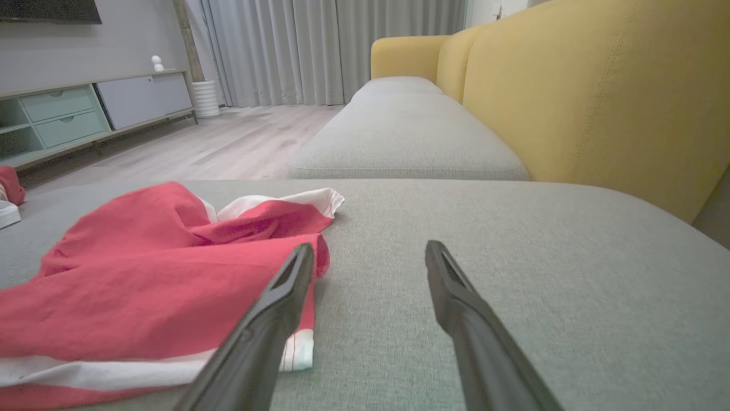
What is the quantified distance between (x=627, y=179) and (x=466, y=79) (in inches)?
43.22

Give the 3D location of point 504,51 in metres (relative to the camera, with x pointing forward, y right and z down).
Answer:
(0.867, 0.436, -0.557)

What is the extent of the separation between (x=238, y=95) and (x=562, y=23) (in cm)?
397.9

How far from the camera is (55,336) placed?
16.5cm

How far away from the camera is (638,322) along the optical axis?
196 mm

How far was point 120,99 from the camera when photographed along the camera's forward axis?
6.469 ft

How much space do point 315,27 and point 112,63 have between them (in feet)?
6.68

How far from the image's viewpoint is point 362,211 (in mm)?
334

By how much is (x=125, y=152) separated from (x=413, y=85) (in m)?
2.17

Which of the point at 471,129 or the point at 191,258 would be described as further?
the point at 471,129

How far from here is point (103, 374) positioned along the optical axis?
0.531ft

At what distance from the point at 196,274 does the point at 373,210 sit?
0.20 m

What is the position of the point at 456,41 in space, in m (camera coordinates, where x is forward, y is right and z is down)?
(1.726, 0.565, -1.161)

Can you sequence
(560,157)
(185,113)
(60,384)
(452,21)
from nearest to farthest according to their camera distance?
1. (60,384)
2. (560,157)
3. (185,113)
4. (452,21)

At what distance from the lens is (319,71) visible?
11.255ft

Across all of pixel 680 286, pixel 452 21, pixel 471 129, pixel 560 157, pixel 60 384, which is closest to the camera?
pixel 60 384

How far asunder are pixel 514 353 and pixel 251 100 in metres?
4.32

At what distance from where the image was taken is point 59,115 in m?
1.61

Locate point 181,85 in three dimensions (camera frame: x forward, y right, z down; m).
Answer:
(2.565, -1.720, -1.328)

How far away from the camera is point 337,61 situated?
10.976ft

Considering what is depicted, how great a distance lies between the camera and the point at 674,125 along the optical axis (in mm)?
442

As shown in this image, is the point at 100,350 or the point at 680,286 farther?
the point at 680,286
